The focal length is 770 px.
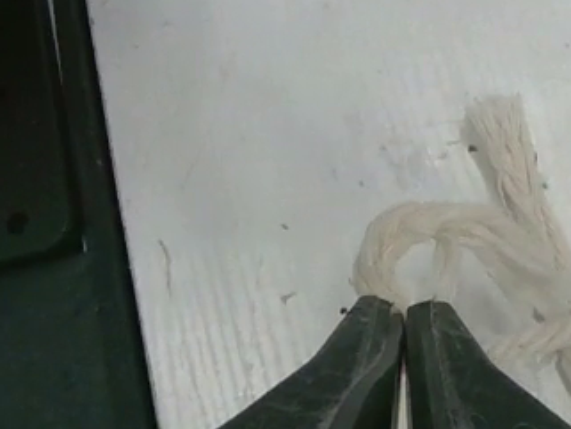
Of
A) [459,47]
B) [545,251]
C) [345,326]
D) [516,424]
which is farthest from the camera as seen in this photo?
[459,47]

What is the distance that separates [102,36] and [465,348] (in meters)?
0.183

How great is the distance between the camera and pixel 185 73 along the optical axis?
9.75 inches

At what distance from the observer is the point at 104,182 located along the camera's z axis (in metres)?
0.242

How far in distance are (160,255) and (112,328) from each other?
0.080 ft

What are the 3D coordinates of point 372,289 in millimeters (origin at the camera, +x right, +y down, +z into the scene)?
(25, 21, 220)

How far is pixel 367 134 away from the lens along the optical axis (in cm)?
23.3

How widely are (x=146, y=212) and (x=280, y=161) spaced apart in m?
0.042

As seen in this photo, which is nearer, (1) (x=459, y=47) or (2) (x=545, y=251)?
(2) (x=545, y=251)

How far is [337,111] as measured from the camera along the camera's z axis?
236 mm

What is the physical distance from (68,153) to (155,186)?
2.7cm

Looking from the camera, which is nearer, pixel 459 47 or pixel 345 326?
pixel 345 326

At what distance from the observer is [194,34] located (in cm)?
25.0

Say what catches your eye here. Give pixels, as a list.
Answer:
- knotted white rope (506, 241)

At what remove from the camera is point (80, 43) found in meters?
0.255

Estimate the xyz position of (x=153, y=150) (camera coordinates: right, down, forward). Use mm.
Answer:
(-38, -19, 243)

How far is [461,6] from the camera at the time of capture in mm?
238

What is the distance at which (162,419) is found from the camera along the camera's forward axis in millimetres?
222
